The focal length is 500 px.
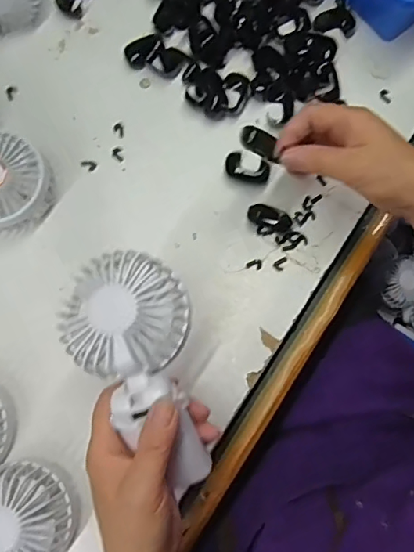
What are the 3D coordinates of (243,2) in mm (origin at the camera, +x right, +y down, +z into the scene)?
(36, -271, 489)

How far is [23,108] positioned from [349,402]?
1.512ft

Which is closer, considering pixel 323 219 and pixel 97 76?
pixel 323 219

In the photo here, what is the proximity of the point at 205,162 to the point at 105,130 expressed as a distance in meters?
0.108

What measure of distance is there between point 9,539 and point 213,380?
19.4 centimetres

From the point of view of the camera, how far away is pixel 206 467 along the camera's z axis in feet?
1.194

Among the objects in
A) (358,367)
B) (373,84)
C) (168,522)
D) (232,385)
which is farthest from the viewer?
(358,367)

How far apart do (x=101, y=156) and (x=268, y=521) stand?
0.368 meters

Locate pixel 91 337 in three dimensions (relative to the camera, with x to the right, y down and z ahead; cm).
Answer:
(-7.3, 3.9, 32.7)

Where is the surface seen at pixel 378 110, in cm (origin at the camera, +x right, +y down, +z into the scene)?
(17.4, -16.8, 49.1)

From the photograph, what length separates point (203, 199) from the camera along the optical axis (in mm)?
481

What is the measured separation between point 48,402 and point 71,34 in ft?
1.238

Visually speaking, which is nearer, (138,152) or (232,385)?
(232,385)

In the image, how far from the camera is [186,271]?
0.473 meters

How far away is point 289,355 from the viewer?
0.471 meters

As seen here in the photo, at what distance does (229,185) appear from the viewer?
0.479 m

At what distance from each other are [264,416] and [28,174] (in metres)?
0.310

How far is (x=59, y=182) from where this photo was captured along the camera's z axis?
493 millimetres

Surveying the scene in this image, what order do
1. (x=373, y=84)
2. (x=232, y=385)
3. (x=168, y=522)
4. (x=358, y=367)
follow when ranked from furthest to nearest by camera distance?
(x=358, y=367) > (x=373, y=84) > (x=232, y=385) > (x=168, y=522)

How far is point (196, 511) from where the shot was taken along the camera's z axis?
44.6 centimetres

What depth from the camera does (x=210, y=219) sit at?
1.564 feet

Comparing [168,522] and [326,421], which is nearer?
[168,522]

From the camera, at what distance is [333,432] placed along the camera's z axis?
0.518 meters
